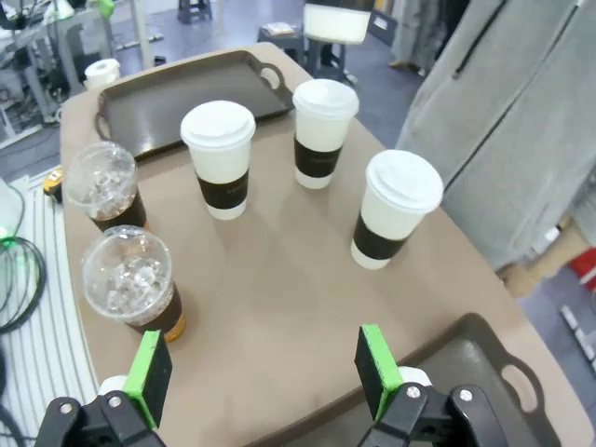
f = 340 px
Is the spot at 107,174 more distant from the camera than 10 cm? yes
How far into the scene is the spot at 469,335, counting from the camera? From the viewpoint of this photo, the spot at 469,335 is 42.3 cm away.
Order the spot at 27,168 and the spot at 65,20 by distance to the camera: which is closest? The nearer to the camera, of the spot at 27,168 and the spot at 65,20, is the spot at 65,20.
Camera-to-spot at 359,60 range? The image puts the spot at 359,60 at a depth of 269.4 cm.
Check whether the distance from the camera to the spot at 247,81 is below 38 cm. no
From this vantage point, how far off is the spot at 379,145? The spot at 379,145 lies at roughly 63.6 cm from the camera.
